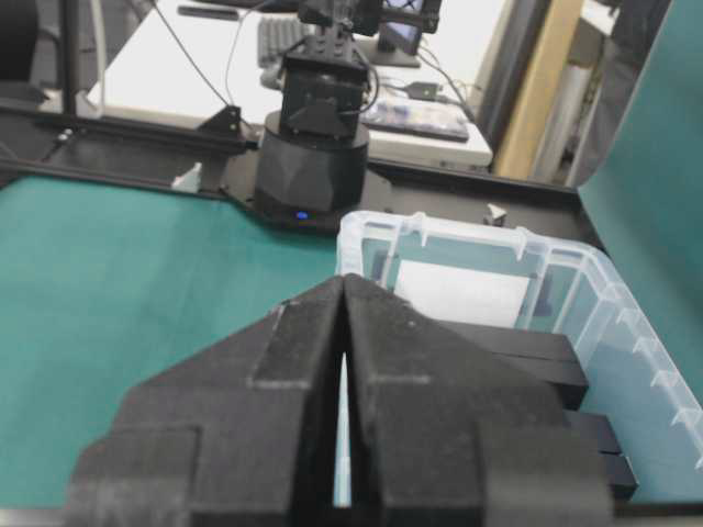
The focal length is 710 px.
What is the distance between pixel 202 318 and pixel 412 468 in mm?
519

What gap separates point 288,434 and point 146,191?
2.303ft

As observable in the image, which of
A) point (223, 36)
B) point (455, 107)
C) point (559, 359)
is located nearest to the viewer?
point (559, 359)

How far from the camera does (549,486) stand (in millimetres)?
78

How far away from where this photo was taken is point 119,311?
1.886 feet

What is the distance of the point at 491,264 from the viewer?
0.475m

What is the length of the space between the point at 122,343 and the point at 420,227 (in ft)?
0.825

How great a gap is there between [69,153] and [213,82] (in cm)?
36.6

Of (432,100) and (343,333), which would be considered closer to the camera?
(343,333)

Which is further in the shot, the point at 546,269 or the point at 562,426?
the point at 546,269

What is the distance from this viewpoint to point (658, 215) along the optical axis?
68.1 cm

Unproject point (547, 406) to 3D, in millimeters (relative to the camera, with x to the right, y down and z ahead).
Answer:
(23, 15, 82)

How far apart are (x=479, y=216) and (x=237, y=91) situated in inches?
18.60

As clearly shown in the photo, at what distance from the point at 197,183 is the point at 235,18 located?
0.763 m

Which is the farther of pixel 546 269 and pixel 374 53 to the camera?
pixel 374 53

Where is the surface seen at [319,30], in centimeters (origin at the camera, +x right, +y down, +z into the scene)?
(-2.9, -24.3, 71.3)

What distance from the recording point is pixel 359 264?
16.44 inches

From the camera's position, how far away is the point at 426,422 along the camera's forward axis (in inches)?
3.19

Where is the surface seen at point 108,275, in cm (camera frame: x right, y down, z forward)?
(-20.5, 0.1, 61.2)

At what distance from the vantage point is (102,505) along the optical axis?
0.077 metres

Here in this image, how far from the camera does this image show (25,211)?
68.2 cm

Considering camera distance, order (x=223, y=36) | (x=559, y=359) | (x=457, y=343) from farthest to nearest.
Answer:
(x=223, y=36)
(x=559, y=359)
(x=457, y=343)

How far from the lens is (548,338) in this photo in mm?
464
